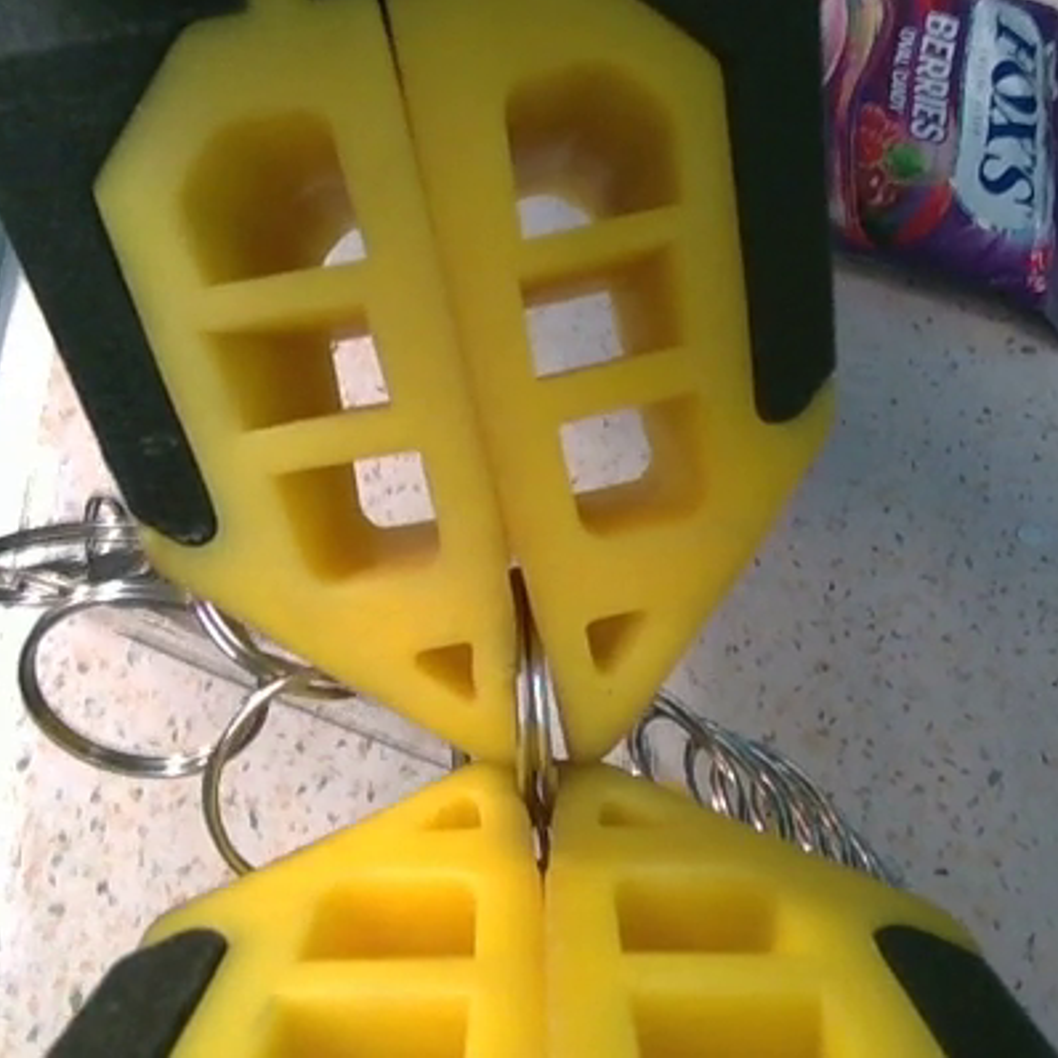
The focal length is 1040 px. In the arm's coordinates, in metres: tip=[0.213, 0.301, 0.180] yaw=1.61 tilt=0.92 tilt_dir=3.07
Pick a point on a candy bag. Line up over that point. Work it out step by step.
Candy bag: at (947, 128)
Where the gripper would land: (438, 894)
Offset right in the picture: about 0.150 m
Offset up in the picture: about 0.218 m
Picture right, in the arm's axes = (cos(yaw), sin(yaw)) = (cos(1.61), sin(1.61)) = (-0.039, 0.999)
Picture up, in the arm's axes = (-sin(yaw), cos(yaw)) = (-0.999, -0.039)
Move = offset right * picture right + offset up * picture up = 0.150 * (-0.039, 0.999) + 0.218 * (-0.999, -0.039) = (-0.224, 0.141) m
Goal = tip + move = (0.213, 0.301) + (-0.224, 0.141) = (-0.011, 0.442) m
Distance to move = sqrt((-0.224)^2 + 0.141^2) = 0.265 m
Lined up to begin with (within 0.02 m)? 0.265 >= 0.02, so no
